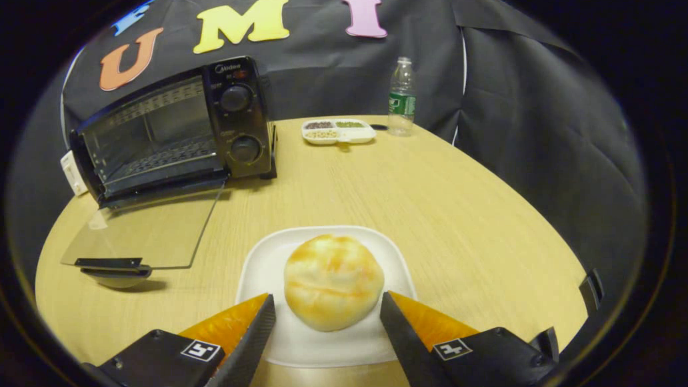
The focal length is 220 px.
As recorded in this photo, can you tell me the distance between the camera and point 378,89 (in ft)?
2.40

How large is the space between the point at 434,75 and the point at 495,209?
77.4 centimetres

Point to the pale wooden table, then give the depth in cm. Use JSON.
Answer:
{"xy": [471, 217], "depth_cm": 24.1}

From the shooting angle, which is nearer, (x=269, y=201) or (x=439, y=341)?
(x=439, y=341)

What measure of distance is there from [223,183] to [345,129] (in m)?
0.28

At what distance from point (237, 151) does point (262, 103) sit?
7.6 cm

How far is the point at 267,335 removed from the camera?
0.10 meters

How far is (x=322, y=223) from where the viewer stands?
228 mm

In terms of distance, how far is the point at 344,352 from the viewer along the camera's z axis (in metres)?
0.11

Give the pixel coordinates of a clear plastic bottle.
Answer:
(403, 96)

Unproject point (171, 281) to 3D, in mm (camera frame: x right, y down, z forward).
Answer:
(-174, 97, 143)

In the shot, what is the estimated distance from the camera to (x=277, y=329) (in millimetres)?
122

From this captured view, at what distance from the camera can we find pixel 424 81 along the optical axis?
2.372 ft

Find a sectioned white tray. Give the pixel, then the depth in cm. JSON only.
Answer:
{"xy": [339, 131], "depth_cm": 43.1}

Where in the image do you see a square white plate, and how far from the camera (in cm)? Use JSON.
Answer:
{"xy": [395, 264], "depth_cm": 17.8}

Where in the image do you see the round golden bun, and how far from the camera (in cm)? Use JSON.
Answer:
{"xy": [333, 291], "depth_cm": 12.4}

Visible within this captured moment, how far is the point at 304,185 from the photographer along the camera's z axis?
28.8 centimetres

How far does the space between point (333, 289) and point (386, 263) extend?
0.239ft

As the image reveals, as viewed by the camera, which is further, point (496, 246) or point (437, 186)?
point (437, 186)

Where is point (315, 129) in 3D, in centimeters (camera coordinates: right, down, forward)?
(-5.8, -15.9, 44.1)

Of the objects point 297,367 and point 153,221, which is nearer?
point 297,367

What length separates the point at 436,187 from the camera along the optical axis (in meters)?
0.29
